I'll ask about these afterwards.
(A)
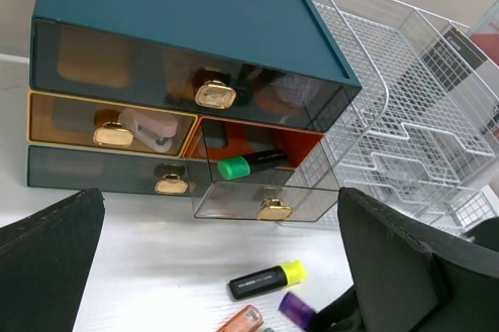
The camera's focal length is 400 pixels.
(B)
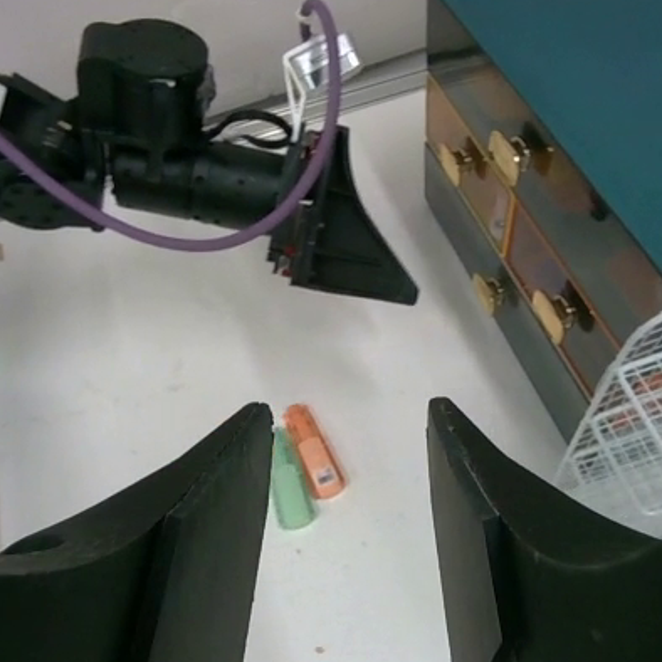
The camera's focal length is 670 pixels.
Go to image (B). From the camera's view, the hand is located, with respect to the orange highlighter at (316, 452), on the right.
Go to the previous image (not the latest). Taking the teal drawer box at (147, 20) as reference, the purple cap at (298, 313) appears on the right side in the photo.
